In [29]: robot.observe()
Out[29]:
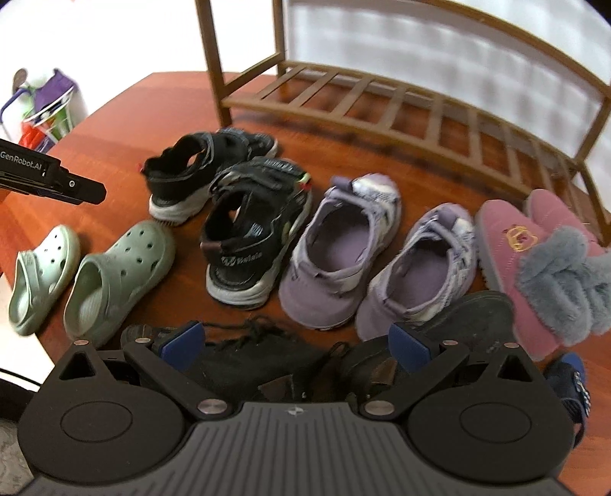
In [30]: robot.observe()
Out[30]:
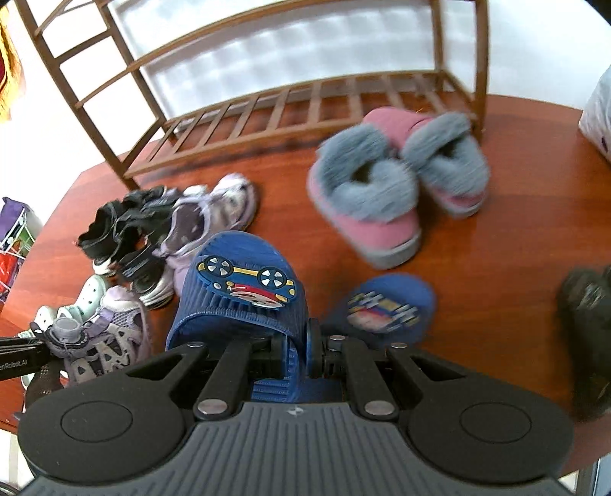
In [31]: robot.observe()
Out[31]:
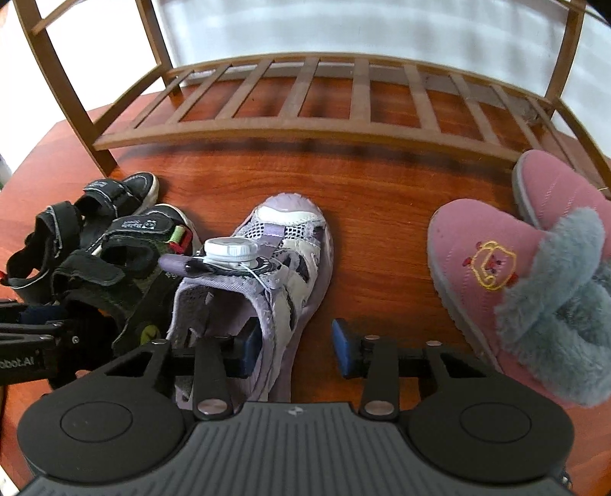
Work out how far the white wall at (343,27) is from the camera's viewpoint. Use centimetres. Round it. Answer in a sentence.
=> The depth is 31 cm.
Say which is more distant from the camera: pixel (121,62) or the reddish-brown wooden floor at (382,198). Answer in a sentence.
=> The farther one is pixel (121,62).
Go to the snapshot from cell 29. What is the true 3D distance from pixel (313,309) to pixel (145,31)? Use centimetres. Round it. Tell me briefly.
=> Best guess: 94 cm.
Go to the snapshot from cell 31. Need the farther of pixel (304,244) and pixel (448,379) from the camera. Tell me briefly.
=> Pixel (304,244), I'd say.
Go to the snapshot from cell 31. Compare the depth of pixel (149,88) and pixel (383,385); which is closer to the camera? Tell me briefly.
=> Looks like pixel (383,385).
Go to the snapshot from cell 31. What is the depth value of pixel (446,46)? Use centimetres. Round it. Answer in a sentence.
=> That's 29 cm.
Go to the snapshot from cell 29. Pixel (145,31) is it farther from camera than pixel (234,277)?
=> Yes.
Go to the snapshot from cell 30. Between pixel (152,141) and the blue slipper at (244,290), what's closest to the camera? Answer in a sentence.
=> The blue slipper at (244,290) is closest.
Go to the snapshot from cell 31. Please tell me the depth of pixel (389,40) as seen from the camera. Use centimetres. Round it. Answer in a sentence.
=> Pixel (389,40) sits about 31 cm away.
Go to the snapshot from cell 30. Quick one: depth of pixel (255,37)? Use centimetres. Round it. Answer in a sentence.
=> It's about 46 cm away.
